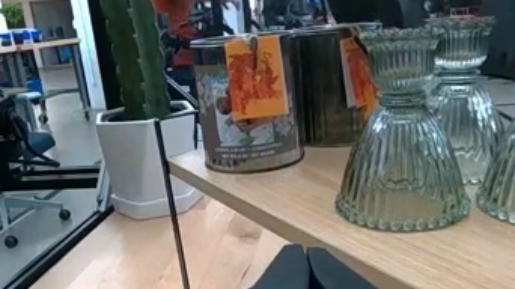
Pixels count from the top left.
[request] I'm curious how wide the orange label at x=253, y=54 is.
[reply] 3.5cm.
